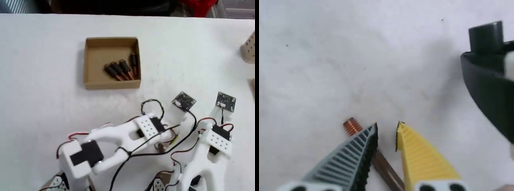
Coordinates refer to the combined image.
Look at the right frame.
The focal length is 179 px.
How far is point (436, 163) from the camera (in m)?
0.090
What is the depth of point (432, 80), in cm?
14.9
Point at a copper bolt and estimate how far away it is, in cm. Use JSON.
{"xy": [351, 126], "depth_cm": 13.9}
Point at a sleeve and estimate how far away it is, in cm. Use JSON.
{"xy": [486, 38], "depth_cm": 11.4}
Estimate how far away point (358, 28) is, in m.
0.143
